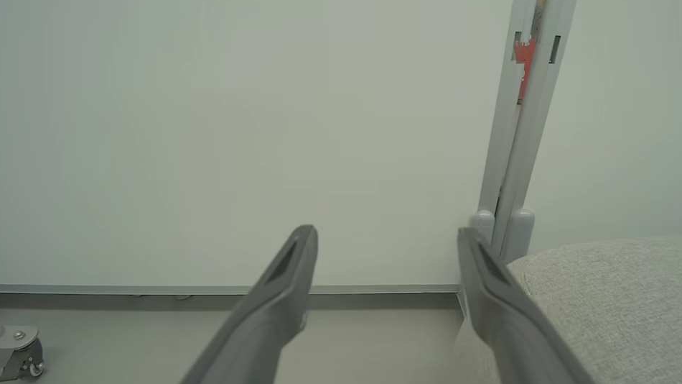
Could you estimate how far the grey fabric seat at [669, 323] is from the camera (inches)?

7.8 inches

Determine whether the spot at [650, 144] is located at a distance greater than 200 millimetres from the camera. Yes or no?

yes

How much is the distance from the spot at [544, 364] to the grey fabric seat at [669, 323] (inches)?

8.8 inches

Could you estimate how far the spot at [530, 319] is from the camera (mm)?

71 millimetres

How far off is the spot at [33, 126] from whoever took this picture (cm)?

54.3 centimetres

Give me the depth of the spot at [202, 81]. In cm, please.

50.4 centimetres

